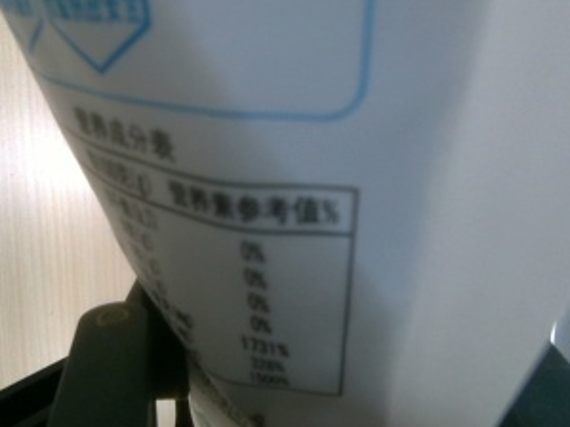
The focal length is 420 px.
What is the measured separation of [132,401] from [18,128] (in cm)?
19.3

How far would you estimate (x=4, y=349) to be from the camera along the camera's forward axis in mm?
179

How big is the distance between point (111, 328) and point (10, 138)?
0.167m

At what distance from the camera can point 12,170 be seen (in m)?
0.191

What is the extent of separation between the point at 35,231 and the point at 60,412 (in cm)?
18.7

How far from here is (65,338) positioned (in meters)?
0.236

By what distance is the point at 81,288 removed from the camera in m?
0.260

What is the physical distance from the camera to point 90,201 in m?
0.276

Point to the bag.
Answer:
(372, 182)

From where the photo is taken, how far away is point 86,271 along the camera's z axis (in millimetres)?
269

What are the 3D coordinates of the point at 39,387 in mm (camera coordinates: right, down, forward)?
(-42, 30, 67)

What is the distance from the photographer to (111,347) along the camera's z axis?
0.221ft

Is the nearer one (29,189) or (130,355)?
(130,355)

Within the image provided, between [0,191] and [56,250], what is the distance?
57mm

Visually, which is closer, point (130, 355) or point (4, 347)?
point (130, 355)

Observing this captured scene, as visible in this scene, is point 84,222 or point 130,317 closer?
point 130,317

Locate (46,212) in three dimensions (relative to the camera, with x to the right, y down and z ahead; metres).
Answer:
(-0.135, -0.001, 0.221)

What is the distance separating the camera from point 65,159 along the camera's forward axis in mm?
244
